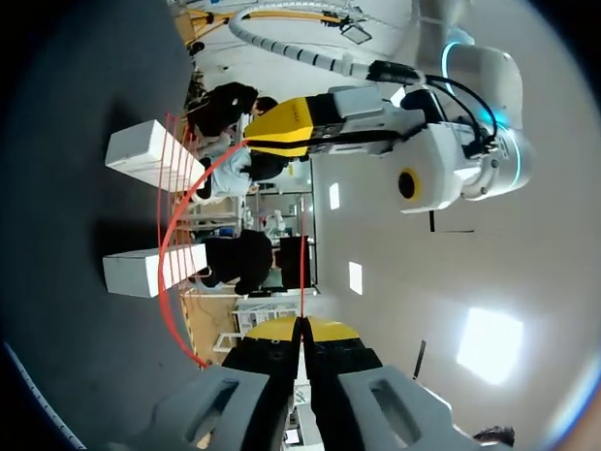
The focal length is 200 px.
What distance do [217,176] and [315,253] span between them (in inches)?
186.53

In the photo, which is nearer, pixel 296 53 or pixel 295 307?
pixel 296 53

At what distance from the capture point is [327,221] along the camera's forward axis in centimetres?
541.8

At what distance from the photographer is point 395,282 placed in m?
2.50

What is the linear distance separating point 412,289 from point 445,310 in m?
0.61

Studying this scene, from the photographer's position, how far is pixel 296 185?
17.814 ft

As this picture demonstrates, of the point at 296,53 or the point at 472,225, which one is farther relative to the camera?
the point at 472,225

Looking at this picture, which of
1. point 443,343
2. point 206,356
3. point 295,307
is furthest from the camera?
point 295,307

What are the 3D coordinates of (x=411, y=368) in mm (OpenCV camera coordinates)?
(1421, 1825, 1858)

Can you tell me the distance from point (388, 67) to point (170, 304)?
2.037 ft

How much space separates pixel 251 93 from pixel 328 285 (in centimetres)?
502.9

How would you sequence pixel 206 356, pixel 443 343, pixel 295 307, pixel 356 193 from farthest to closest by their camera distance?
1. pixel 295 307
2. pixel 356 193
3. pixel 206 356
4. pixel 443 343

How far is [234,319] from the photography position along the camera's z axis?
13.682 feet

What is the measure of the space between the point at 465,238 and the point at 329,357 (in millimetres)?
1914

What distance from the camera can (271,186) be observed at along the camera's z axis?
531.0 centimetres

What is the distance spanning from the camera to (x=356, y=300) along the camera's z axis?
12.566 feet

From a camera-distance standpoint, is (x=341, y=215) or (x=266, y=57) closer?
(x=266, y=57)

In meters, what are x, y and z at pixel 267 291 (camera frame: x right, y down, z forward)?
(-1.022, 2.004, 5.954)

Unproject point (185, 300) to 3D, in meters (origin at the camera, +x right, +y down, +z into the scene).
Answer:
(-1.328, 0.855, 1.979)

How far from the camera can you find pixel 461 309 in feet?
4.29

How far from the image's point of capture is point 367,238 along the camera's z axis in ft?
11.05

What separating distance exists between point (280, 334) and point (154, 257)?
0.28 metres

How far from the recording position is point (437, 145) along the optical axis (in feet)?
0.37
